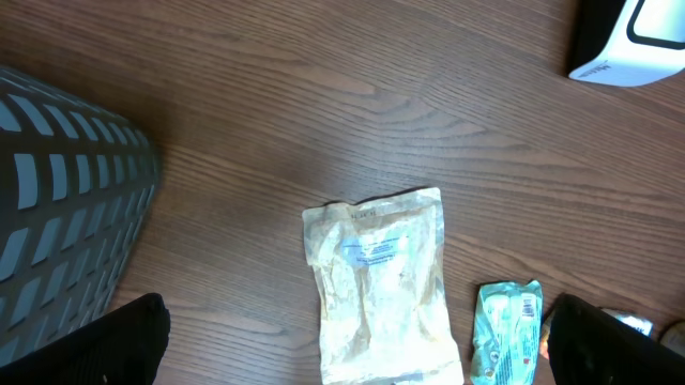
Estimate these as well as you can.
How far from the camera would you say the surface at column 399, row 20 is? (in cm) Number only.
35.8
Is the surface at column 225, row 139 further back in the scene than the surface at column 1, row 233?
yes
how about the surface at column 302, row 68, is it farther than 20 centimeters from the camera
yes
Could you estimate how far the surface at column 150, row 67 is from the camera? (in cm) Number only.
34.5
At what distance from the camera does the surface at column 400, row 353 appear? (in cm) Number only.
38.2
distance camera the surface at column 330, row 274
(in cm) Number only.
36.6
